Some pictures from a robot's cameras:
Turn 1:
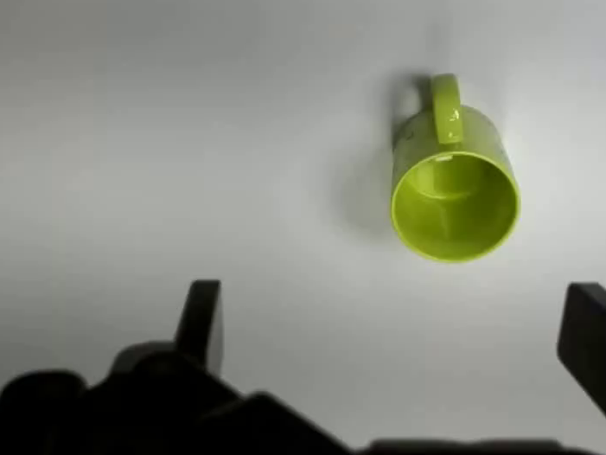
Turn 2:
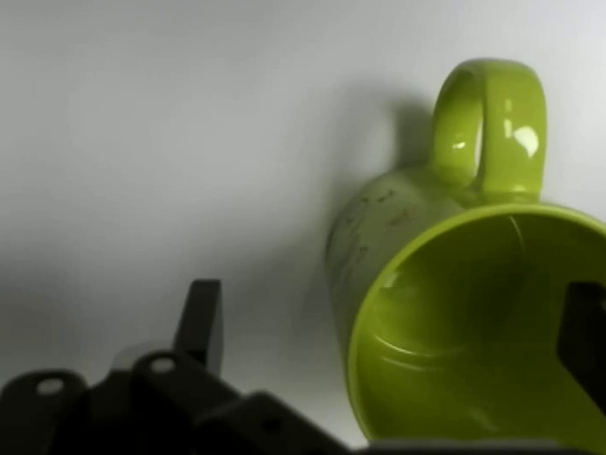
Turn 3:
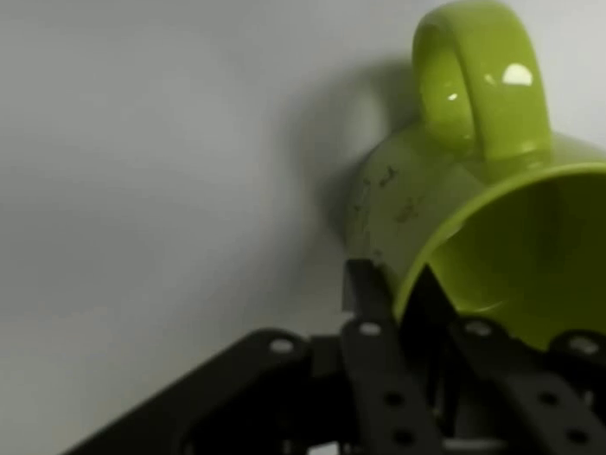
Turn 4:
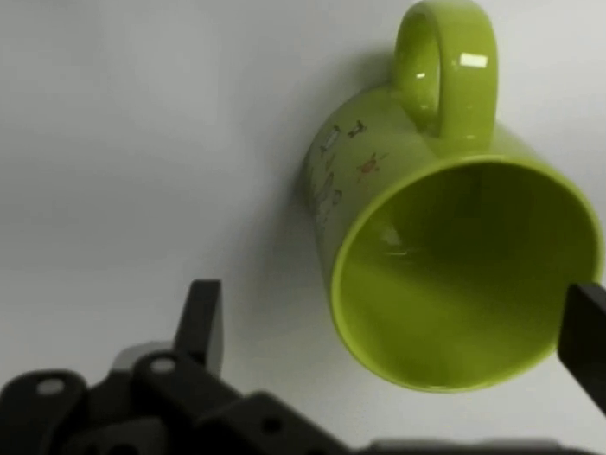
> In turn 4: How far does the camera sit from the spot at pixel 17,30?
I'd say 240 mm.
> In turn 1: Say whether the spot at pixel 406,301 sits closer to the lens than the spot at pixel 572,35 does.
No
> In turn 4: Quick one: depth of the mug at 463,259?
About 261 mm from the camera.
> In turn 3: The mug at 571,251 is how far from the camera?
Roughly 214 mm from the viewpoint.
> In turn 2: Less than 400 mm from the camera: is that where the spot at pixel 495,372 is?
Yes
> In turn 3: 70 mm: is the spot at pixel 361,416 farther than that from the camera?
Yes
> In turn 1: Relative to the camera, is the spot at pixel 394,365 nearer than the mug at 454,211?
No
